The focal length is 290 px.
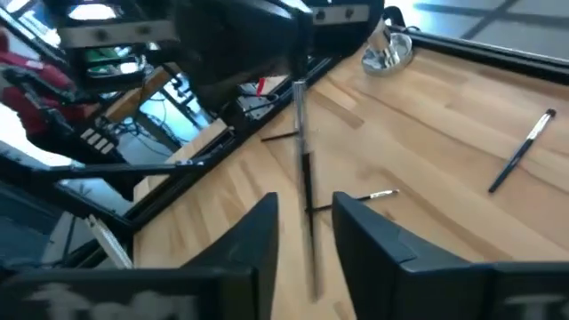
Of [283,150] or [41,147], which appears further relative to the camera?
[41,147]

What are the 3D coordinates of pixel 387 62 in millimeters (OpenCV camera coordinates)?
(199, -182, 549)

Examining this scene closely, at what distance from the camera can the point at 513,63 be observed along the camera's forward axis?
40.8 centimetres

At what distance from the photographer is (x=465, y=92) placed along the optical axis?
43.5 centimetres

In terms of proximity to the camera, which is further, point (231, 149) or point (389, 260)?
point (231, 149)

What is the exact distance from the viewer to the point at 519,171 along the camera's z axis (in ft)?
1.09

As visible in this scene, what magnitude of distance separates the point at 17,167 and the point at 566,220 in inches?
30.86

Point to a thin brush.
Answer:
[306, 178]

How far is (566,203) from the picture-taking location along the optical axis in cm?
29.2

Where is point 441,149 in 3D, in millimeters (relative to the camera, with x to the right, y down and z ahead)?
(221, -12, 400)

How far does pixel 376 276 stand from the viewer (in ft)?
0.23

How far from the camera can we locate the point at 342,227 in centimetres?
9.2

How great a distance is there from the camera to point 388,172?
1.386ft

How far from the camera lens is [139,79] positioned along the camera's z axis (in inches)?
6.39

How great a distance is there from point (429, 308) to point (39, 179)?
2.211ft

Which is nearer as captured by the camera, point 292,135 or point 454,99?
point 454,99

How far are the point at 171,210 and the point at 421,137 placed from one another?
1.755 ft

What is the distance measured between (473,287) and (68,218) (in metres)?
3.83
